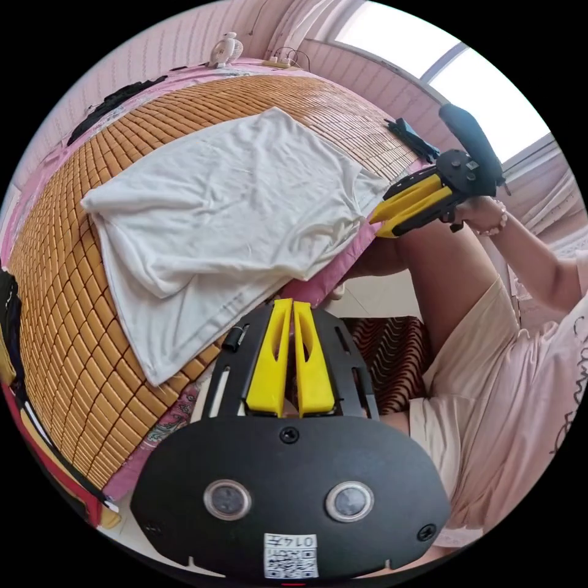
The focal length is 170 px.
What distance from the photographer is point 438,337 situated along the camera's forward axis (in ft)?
0.899

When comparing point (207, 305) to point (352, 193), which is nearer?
point (207, 305)

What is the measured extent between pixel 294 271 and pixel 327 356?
0.156m

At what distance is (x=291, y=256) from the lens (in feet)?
0.730

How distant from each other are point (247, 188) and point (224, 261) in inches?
4.95

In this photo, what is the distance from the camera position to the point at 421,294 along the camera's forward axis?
32.9 cm

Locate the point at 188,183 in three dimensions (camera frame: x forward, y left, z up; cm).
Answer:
(19.9, 16.6, 18.0)

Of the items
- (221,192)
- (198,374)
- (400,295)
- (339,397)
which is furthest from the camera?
(400,295)

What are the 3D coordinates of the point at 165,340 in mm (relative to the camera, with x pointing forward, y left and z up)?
(161, 149, -45)

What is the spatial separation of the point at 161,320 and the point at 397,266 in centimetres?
54.9

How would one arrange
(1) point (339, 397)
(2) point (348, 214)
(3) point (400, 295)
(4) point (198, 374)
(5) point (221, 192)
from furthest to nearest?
(3) point (400, 295)
(2) point (348, 214)
(5) point (221, 192)
(4) point (198, 374)
(1) point (339, 397)

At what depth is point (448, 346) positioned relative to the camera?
0.765 feet

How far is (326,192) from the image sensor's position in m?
0.263

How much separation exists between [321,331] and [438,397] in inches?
12.35

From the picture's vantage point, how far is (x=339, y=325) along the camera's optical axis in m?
0.099

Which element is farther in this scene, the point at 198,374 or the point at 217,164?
the point at 217,164

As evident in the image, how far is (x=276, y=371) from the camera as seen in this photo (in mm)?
73

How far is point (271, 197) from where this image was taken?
0.232 metres

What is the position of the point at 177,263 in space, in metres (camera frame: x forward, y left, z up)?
(0.179, 0.144, 0.045)

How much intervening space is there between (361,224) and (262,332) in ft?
0.908

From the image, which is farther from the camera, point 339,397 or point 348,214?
point 348,214

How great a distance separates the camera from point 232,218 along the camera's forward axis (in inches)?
8.24

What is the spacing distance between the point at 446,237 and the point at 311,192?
290 millimetres
